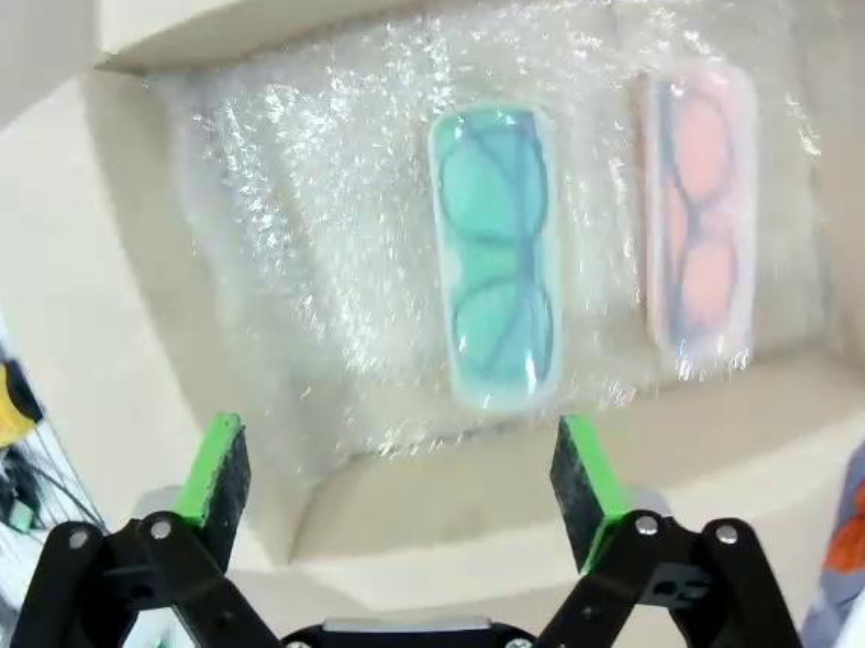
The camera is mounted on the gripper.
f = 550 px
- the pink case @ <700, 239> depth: 0.26 meters.
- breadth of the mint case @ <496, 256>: 0.05 meters.
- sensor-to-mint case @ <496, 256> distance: 0.26 meters.
